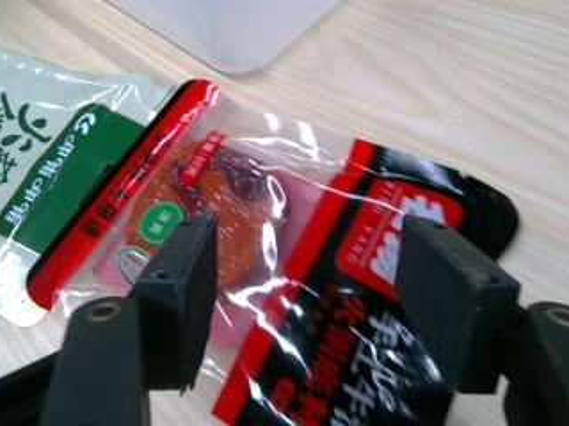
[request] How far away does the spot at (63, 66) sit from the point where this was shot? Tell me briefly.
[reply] 21.9 centimetres, roughly.
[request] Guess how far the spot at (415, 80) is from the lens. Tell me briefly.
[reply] 18.6 centimetres or so.
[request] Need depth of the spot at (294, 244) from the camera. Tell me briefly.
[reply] About 13.5 centimetres.
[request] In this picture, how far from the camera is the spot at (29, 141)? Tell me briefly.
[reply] It's about 18.5 centimetres away.
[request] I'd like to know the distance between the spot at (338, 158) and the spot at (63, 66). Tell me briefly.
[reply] ~17.5 centimetres
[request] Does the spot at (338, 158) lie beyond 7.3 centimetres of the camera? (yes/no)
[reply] Yes
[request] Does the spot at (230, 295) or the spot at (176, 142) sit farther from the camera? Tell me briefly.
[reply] Farther: the spot at (176, 142)
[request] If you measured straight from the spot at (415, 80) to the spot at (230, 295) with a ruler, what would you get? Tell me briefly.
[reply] I get 13.4 centimetres.
